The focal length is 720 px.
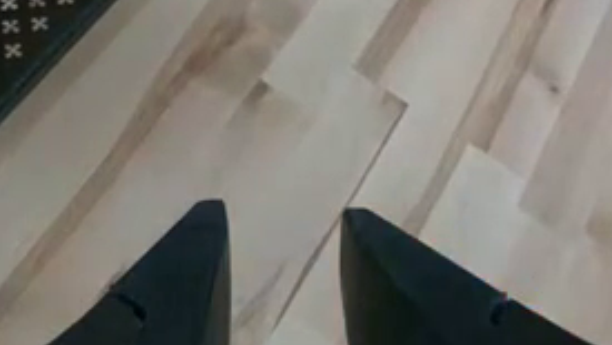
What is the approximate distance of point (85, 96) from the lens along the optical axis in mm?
413

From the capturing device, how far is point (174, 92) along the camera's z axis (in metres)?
0.429

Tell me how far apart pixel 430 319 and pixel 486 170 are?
1.322 ft

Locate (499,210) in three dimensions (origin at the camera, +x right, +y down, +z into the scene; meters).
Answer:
(0.116, 0.022, 0.456)

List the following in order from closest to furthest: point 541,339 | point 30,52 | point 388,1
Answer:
point 541,339 < point 30,52 < point 388,1

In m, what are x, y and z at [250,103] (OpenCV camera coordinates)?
(-0.035, -0.043, 0.439)

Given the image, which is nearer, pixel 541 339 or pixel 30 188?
pixel 541 339

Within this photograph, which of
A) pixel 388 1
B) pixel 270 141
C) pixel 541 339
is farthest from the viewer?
pixel 388 1

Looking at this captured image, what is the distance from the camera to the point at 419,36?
48.9 cm

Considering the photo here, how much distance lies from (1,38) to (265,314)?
0.205 m

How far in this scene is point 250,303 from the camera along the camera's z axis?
1.299 ft

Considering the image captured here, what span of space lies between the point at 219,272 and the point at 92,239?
1.054 ft

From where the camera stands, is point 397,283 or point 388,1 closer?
point 397,283

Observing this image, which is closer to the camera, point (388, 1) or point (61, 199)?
point (61, 199)

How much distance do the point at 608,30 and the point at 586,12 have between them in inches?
0.78

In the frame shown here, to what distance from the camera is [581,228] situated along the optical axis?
466mm

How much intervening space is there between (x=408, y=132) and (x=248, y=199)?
0.113 m

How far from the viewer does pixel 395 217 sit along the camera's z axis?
43.7cm

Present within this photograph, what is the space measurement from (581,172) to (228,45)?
24.0 centimetres

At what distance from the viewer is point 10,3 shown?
27.6 cm

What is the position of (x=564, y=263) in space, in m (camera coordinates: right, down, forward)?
(0.152, 0.053, 0.453)

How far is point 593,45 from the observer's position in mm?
523

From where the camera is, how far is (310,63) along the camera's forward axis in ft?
1.510
